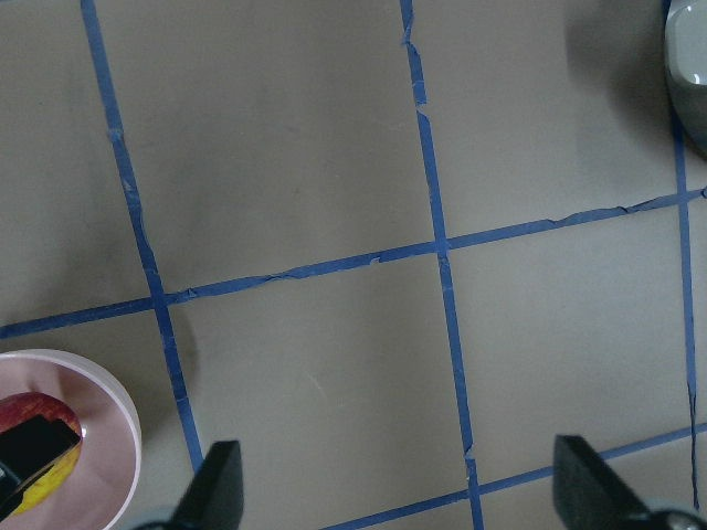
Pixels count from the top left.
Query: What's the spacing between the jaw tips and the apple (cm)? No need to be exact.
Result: 31 cm.
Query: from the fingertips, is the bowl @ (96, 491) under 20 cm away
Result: No.
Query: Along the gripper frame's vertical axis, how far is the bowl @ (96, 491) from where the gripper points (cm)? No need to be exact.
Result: 14 cm down.
